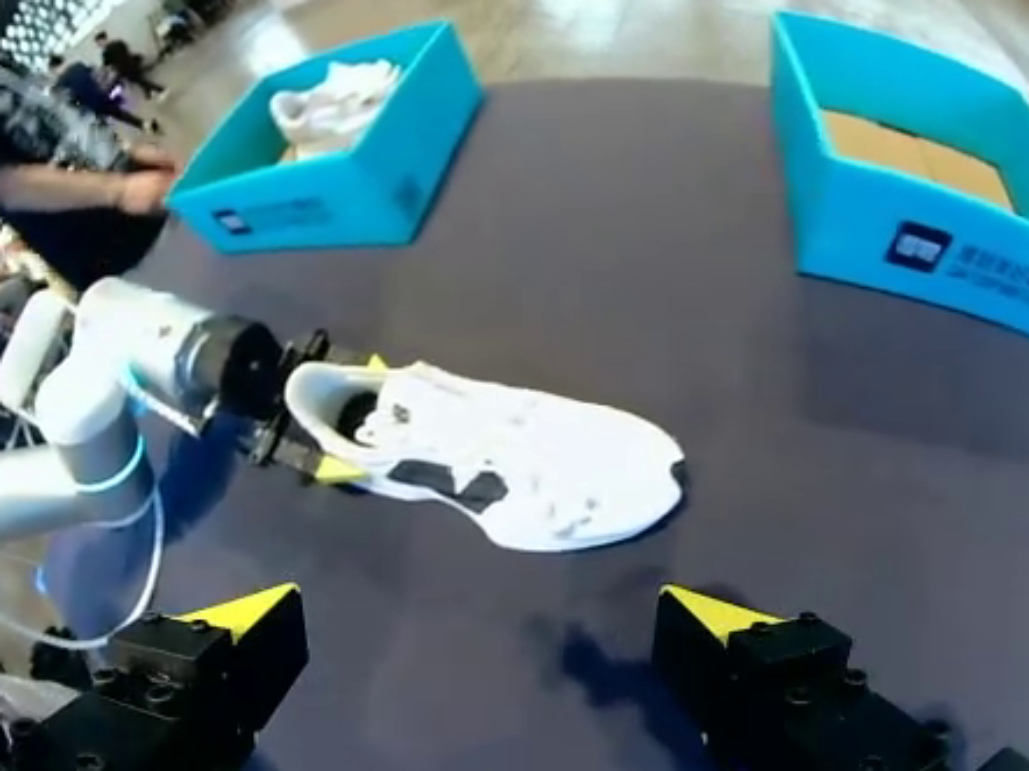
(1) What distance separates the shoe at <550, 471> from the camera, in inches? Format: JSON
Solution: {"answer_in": 12.1}
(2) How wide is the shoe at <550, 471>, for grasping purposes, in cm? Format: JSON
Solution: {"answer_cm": 9.2}
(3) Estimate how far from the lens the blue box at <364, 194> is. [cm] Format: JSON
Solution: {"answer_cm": 45.9}
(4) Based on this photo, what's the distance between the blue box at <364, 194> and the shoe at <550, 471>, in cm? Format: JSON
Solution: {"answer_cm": 34.6}
